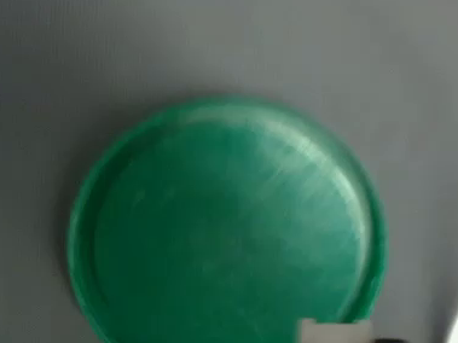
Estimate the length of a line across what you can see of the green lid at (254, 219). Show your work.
Actual size ≈ 8.6 cm
Edge pixels: (91, 322), (354, 157)
Size in the image = √((354 − 91)² + (322 − 157)²) = 310 px
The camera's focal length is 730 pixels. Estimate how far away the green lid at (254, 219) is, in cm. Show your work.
Depth = focal length × actual size / size in the image = 730 × 8.6 / 310 = 20.3 cm
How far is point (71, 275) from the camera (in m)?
0.200
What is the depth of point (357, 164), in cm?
20.5
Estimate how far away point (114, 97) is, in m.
0.197
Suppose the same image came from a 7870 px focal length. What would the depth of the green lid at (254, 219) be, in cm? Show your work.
Depth = focal length × actual size / size in the image = 7870 × 8.6 / 310 = 218.3 cm
